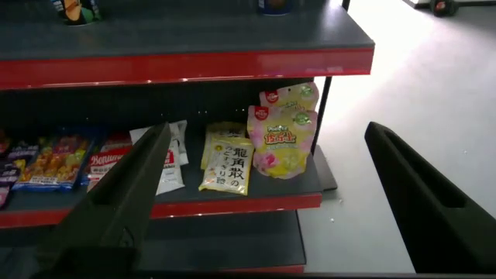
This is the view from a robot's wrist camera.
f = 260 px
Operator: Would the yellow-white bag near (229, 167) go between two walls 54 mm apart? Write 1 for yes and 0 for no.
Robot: 0
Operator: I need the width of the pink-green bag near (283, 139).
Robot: 156 mm
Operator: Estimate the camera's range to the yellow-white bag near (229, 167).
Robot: 732 mm
